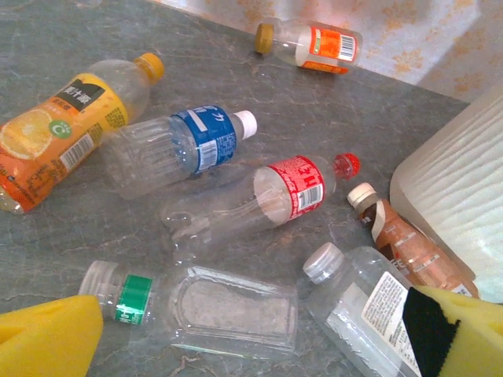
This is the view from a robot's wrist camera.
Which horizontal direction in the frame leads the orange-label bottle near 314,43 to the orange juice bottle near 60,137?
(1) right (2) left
(2)
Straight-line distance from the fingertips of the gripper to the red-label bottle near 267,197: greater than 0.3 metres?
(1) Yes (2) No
(2)
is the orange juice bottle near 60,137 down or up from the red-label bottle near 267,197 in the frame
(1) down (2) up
(2)
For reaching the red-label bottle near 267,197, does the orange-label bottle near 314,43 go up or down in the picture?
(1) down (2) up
(1)
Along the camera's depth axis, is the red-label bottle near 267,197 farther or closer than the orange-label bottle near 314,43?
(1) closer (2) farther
(1)
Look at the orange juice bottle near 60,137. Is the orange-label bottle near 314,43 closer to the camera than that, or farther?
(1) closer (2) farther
(2)
